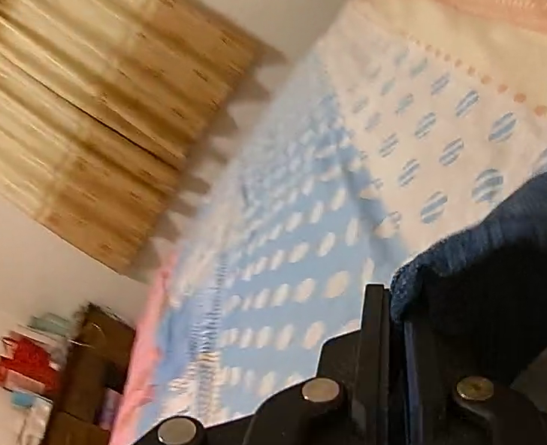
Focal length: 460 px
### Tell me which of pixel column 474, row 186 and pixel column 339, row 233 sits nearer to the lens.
Pixel column 474, row 186

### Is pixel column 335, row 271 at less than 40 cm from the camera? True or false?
False

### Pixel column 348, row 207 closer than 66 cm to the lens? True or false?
True

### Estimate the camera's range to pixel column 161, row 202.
243.0 cm

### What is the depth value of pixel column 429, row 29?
54.6 cm

